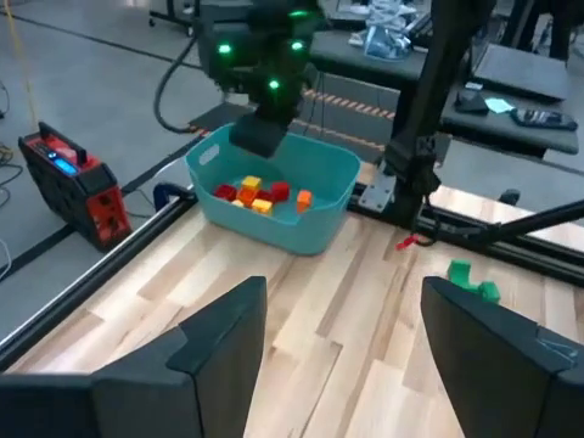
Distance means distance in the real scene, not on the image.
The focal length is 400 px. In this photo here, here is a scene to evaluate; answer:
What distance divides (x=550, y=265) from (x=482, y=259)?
0.366 feet

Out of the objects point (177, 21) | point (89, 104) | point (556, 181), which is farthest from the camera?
point (177, 21)

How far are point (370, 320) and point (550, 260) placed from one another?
35.5 cm

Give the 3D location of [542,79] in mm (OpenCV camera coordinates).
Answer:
(752, -419, 1144)

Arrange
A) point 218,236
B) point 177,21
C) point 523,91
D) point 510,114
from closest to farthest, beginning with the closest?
point 218,236 → point 510,114 → point 523,91 → point 177,21

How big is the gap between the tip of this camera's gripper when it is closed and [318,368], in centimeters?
44.0

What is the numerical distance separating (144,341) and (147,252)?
17.0cm

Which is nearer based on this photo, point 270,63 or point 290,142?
point 270,63

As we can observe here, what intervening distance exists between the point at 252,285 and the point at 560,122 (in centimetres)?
112.9

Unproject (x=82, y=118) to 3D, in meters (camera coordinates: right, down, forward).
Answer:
(-1.436, -0.688, 2.762)

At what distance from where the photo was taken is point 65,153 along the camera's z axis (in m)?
1.683

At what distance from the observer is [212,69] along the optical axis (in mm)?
440

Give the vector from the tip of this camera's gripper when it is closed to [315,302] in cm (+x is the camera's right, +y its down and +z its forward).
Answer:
(2.1, 10.5, 48.3)

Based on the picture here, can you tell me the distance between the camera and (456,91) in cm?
105.9

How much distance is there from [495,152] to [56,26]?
4.455m

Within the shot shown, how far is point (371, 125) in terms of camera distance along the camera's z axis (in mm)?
2826

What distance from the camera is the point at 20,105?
286.1 cm

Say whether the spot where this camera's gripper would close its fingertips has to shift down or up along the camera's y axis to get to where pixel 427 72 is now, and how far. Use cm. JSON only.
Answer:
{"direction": "up", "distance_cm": 23.7}

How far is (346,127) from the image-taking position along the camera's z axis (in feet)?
9.172

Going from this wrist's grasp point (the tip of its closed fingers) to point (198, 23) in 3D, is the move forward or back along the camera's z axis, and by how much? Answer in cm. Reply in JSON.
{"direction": "forward", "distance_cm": 32.5}

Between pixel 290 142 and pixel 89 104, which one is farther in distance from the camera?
pixel 89 104

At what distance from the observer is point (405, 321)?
22.47 inches

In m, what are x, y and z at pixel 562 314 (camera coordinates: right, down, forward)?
(0.425, 0.150, 0.592)

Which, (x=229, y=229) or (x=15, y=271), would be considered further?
(x=15, y=271)

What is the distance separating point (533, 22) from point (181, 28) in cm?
353.5

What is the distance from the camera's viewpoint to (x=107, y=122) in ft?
8.978

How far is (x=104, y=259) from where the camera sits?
2.049ft
